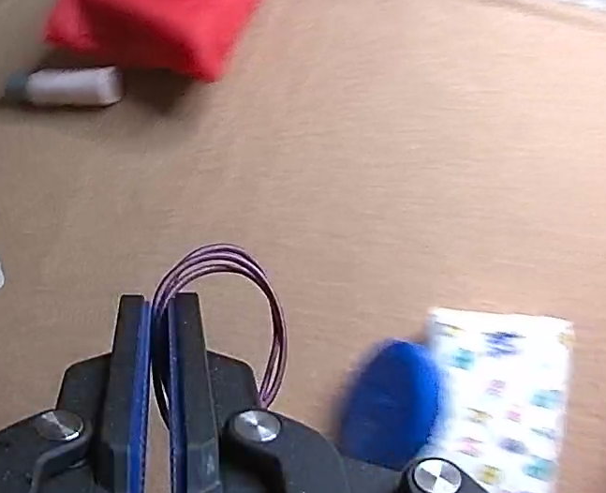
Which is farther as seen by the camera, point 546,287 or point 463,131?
point 463,131

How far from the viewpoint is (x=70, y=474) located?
7.3cm

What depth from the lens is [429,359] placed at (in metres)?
0.196

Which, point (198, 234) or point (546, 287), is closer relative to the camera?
point (546, 287)

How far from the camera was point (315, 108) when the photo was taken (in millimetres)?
284

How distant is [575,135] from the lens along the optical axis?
262mm

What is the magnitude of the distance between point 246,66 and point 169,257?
113 mm

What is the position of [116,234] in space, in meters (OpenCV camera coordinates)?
(-0.089, -0.005, 0.269)

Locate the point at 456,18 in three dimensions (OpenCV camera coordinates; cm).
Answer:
(9.1, -12.1, 29.7)

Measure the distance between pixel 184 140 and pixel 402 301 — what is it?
0.135 m

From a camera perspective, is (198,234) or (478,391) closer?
(478,391)

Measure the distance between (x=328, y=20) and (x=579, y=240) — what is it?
178 mm

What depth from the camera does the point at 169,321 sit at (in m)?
0.112

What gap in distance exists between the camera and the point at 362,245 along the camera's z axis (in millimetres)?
255

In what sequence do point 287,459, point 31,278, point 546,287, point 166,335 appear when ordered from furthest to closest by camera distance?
point 31,278 → point 546,287 → point 166,335 → point 287,459

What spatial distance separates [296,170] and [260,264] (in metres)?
0.049

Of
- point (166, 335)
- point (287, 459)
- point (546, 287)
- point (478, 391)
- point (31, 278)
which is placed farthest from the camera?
point (31, 278)

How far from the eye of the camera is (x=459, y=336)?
0.207 meters

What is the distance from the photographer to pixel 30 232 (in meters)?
0.273

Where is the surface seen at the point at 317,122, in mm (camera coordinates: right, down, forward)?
(8, -60, 281)

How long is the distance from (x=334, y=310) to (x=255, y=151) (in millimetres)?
89

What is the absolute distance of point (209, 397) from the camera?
3.58 inches

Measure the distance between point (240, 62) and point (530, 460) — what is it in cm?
24.0
